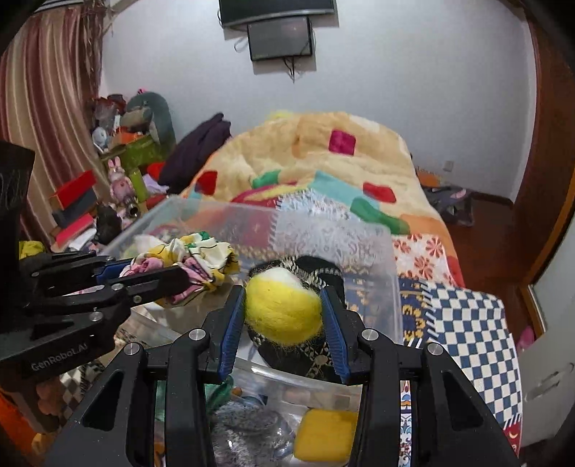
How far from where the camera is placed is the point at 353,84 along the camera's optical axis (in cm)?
117.0

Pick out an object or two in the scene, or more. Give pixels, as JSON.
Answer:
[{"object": "yellow sponge", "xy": [323, 433]}]

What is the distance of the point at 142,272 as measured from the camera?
4.38 inches

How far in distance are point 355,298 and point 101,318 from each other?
21.9 centimetres

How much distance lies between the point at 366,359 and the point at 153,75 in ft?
6.820

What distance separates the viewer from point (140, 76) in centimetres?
121.8

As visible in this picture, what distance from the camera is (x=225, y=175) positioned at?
67.1cm

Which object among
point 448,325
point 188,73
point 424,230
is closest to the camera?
point 448,325

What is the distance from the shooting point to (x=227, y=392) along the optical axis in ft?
0.381

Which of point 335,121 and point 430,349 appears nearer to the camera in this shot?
point 430,349

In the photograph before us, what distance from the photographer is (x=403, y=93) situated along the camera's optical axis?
1121 millimetres

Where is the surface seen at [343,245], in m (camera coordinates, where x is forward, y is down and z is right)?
(0.281, 0.015, 0.072)

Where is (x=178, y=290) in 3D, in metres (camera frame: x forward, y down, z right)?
(0.126, 0.036, -0.068)

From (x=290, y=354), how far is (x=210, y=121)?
41.44 inches

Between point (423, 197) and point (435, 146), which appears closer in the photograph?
point (423, 197)

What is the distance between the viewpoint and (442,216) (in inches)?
46.74

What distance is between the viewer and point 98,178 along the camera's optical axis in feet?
4.044

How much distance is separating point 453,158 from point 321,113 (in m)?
1.280
